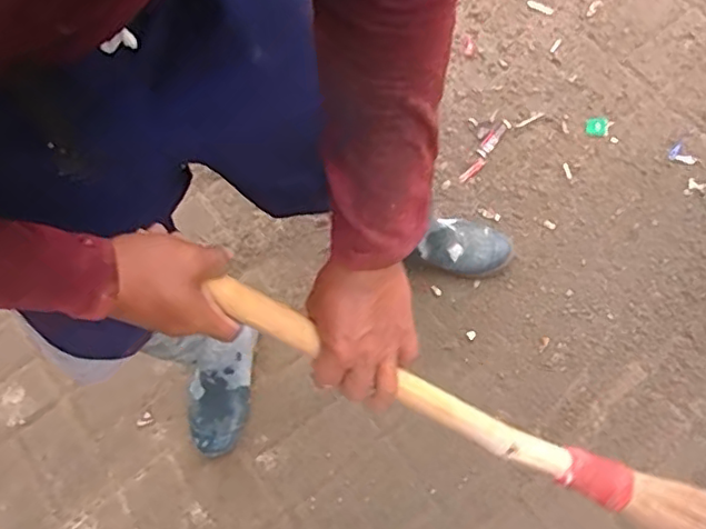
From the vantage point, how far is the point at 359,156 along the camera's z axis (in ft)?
1.472

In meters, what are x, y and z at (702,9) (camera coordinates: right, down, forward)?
(0.761, -0.548, 1.332)

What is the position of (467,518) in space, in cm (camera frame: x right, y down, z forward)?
(19.3, 42.5, 98.8)

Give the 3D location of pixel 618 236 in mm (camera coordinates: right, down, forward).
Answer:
(505, -51, 1138)

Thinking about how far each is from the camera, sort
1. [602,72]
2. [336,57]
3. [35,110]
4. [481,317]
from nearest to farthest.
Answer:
1. [336,57]
2. [35,110]
3. [481,317]
4. [602,72]

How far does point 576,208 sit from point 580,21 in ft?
1.510

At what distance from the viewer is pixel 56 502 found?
113.0 cm

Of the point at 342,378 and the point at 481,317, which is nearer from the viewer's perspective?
the point at 342,378

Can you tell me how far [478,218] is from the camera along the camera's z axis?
3.916ft

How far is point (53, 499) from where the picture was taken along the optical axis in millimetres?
1132

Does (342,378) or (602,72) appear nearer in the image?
(342,378)

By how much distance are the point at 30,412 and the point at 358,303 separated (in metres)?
0.946

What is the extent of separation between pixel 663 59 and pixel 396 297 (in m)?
1.073

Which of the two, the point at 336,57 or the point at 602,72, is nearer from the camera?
the point at 336,57

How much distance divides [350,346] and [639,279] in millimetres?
780

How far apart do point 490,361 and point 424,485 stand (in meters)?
0.246

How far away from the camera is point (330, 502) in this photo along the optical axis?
102.9cm

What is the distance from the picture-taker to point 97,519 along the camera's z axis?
1101 mm

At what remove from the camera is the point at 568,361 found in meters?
1.060

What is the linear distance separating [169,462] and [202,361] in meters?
0.231

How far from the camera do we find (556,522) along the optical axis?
0.968 metres

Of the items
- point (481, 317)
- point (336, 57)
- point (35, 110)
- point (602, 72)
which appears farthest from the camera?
point (602, 72)

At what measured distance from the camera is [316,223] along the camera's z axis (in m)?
1.254
